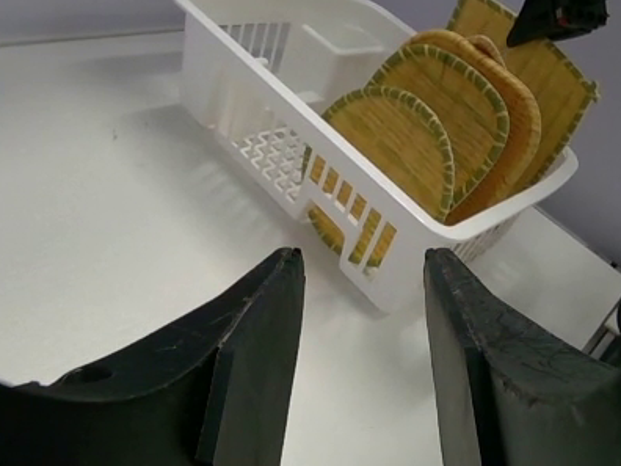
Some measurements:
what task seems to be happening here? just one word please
organizing

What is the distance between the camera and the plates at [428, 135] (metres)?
0.575 metres

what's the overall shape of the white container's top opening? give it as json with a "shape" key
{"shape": "rounded rectangle"}

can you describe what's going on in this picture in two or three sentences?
a white plastic basket sits on a white surface, holding several flat woven mats or plates stood upright at one end. two dark gripper fingers reach in from the bottom of the view, and another dark object, maybe part of a second gripper, is at the top right by the mats. the background is a plain greyish purple.

